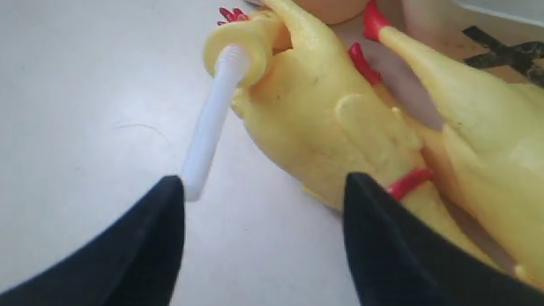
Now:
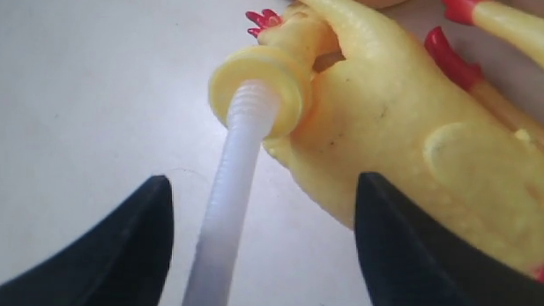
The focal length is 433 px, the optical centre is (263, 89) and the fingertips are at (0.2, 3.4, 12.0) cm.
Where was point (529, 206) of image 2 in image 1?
[390, 148]
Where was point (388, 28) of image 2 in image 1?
[326, 31]
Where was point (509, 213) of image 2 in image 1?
[378, 150]
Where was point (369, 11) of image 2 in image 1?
[315, 19]
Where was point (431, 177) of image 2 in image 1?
[337, 125]
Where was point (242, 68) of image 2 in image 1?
[230, 34]
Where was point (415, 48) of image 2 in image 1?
[341, 48]
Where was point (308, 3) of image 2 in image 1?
[272, 8]
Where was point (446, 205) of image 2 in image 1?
[344, 143]
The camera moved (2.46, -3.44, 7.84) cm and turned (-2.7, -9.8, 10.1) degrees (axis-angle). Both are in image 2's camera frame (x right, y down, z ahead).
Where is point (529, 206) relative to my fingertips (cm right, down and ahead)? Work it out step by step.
In image 1: (390, 148)
Lens distortion: small
Without the rotation = (390, 148) rotated by (2.7, 9.8, -10.1) degrees = (482, 99)
Shift in y = 99 - 206 = -107 px
Pixels from centre = 99 - 89 = 10 px
Depth = (focal length * move down - pixels from centre * move ahead) / shift = (433 * (-3.44) - 10 * 7.84) / (-107) = (-1489.52 - 78.4) / (-107) = -1567.92 / (-107) = 14.7 cm
Right of the camera = (x - centre x) * depth / focal length = (529 - 263) * 14.7 / 433 = 9.0 cm
Down from the camera = (y - centre y) * depth / focal length = (206 - 89) * 14.7 / 433 = 4.0 cm
Offset = (right, down, depth) - fingertips = (9.0, 4.0, 14.7) - (0.2, 3.4, 12.0) = (8.8, 0.6, 2.7) cm
Between the fingers? no
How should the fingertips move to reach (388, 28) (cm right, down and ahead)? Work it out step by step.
In image 1: (326, 31)
Lens distortion: small
Without the rotation = (326, 31) rotated by (2.7, 9.8, -10.1) degrees = (391, -10)
Shift in y = -10 - 28 = -38 px
Pixels from centre = -10 - 89 = -99 px
Depth = (focal length * move down - pixels from centre * move ahead) / shift = (433 * (-3.44) - (-99) * 7.84) / (-38) = (-1489.52 - (-776.16)) / (-38) = -713.36 / (-38) = 18.8 cm
Right of the camera = (x - centre x) * depth / focal length = (388 - 263) * 18.8 / 433 = 5.4 cm
Down from the camera = (y - centre y) * depth / focal length = (28 - 89) * 18.8 / 433 = -2.6 cm
Offset = (right, down, depth) - fingertips = (5.4, -2.6, 18.8) - (0.2, 3.4, 12.0) = (5.2, -6.0, 6.8) cm
Between the fingers? no
